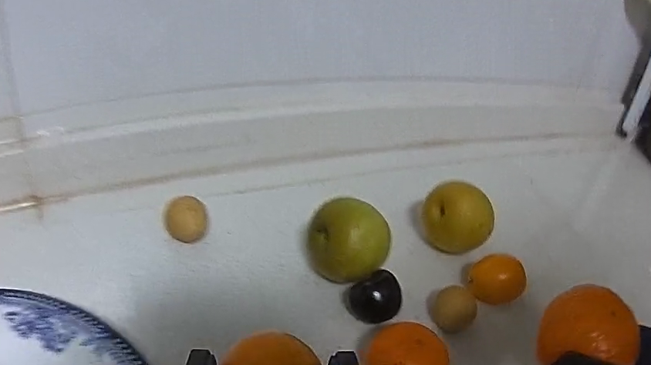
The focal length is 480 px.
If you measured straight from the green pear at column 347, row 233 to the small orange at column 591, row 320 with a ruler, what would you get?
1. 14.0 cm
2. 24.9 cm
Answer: 1. 14.0 cm
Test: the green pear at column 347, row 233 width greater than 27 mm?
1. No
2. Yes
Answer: 2. Yes
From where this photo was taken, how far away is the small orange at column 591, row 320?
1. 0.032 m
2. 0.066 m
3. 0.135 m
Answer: 3. 0.135 m
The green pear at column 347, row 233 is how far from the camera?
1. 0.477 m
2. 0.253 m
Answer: 2. 0.253 m
